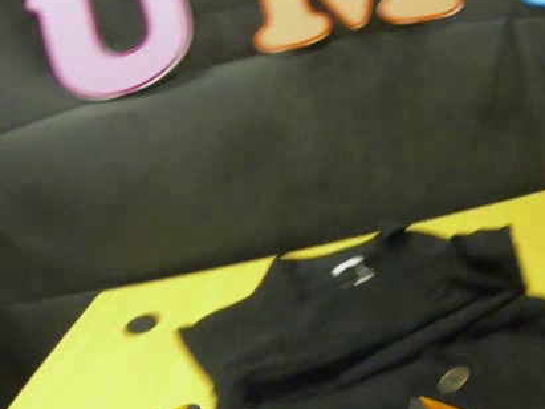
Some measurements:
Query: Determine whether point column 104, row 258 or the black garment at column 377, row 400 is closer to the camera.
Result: The black garment at column 377, row 400.
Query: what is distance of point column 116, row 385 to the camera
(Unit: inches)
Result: 15.2 inches.
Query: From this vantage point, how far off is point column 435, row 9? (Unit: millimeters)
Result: 556 millimeters.
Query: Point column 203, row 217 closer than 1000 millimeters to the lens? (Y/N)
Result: Y.
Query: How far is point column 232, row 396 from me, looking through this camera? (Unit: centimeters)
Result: 31.5 centimeters.
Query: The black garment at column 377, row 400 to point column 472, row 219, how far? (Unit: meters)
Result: 0.413 meters.
